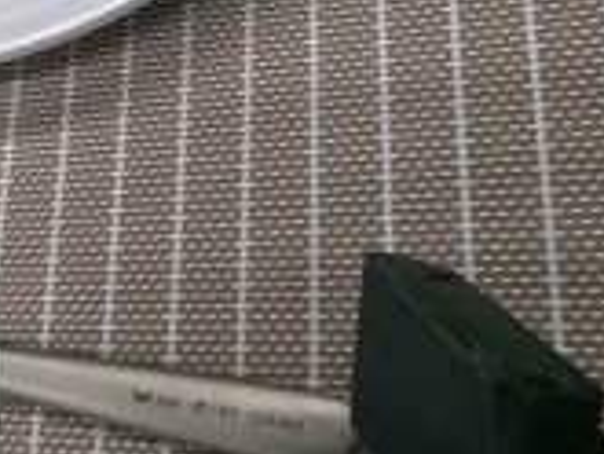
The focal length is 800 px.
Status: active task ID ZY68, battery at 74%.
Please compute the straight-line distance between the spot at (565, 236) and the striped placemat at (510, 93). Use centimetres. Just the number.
2.8
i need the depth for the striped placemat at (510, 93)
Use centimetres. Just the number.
15.6
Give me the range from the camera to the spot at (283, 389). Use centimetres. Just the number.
13.9
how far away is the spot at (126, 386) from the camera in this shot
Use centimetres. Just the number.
14.1
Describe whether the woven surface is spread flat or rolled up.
The woven surface is spread flat.
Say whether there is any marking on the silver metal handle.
Yes, there is dark lettering on the metal handle.
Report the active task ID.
The active task ID is ZY68.
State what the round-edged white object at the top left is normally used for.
Serving food
